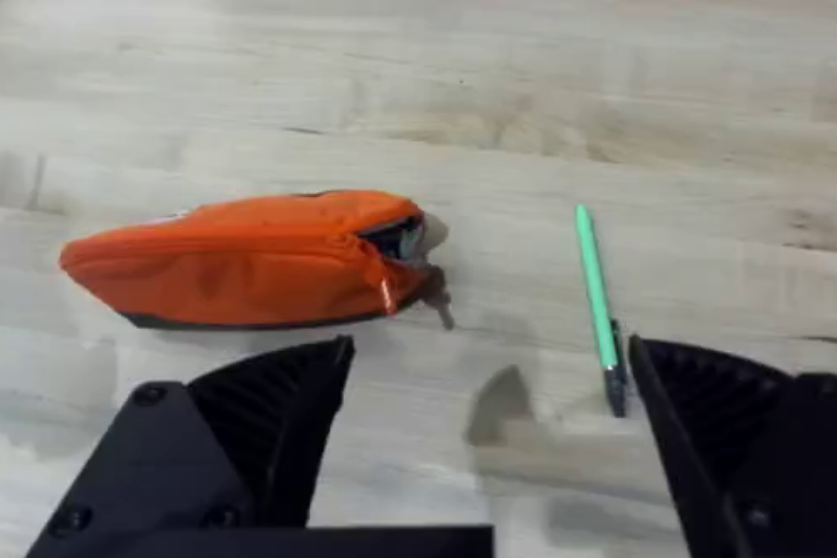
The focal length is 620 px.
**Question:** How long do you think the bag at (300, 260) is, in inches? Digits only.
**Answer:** 8.6

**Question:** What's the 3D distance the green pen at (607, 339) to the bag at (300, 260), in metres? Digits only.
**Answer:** 0.200

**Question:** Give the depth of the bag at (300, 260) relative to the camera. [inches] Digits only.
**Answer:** 14.3

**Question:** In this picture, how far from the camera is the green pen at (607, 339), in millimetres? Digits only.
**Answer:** 406

